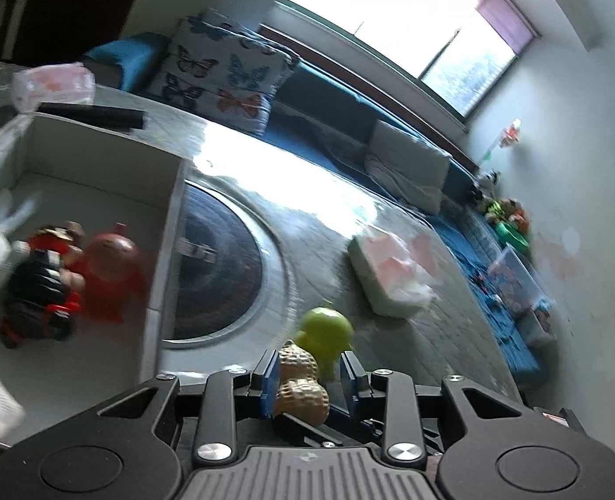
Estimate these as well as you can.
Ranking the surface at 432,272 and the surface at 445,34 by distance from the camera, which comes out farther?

The surface at 445,34

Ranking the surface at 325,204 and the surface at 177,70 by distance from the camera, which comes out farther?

The surface at 177,70

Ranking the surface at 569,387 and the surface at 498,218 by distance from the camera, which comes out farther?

The surface at 498,218

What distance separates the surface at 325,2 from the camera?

209 cm

